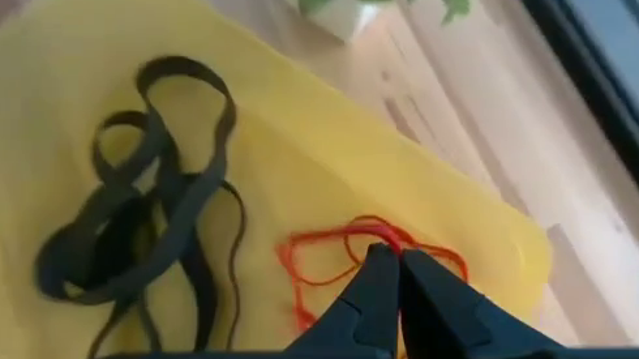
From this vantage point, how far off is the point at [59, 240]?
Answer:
It's about 21.3 cm away.
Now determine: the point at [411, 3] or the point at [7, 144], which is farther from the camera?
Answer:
Looks like the point at [411, 3].
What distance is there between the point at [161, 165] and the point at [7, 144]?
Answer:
Best guess: 9.0 cm.
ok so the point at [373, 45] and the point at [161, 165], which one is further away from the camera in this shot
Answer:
That would be the point at [373, 45].
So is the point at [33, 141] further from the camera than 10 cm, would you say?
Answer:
yes
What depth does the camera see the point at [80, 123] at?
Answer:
It's about 25.5 cm away.
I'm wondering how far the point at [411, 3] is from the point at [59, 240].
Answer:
Best guess: 26.4 cm.
